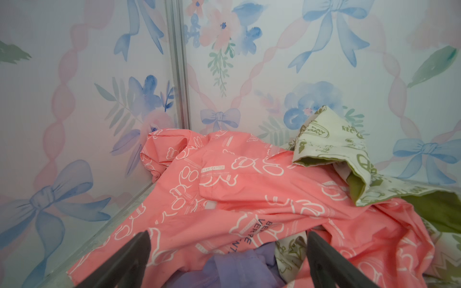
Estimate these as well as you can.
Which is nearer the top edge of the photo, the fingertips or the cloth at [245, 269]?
The fingertips
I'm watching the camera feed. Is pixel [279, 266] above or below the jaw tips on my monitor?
Below
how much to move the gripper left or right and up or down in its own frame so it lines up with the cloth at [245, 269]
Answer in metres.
Right: 0.019 m and down: 0.073 m
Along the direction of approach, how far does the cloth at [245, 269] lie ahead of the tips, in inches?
1.0 in
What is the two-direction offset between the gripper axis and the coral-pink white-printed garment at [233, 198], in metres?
Right: 0.010 m and down: 0.058 m
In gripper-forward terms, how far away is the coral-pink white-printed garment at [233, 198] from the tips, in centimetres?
9.4 cm
